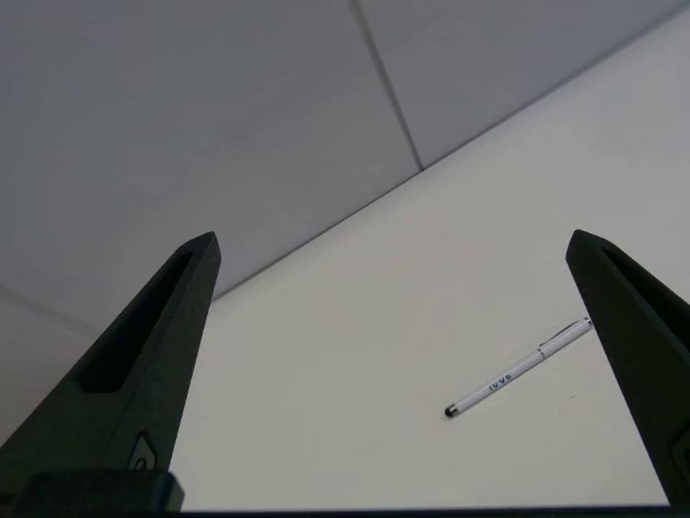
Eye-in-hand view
### Check whether the spot at 508,175 lies at a greater depth than the spot at 50,465. Write 1 for yes and 0 for no.
1

### Depth of the spot at 347,265 minus depth of the spot at 392,341 (cm)? No need to be exact.
7

### distance from camera to the spot at 37,239 (cm)? No need to be exact.
41

### Quick check: how far is the spot at 347,265 from the spot at 50,465 (cm)? No need to be exact.
45

### Find the distance between the spot at 258,457 and the spot at 392,341. (in cm) No need to be exact.
17

### Distance of the spot at 258,457 from camera < 80 centimetres? Write 1 for yes and 0 for no.
1

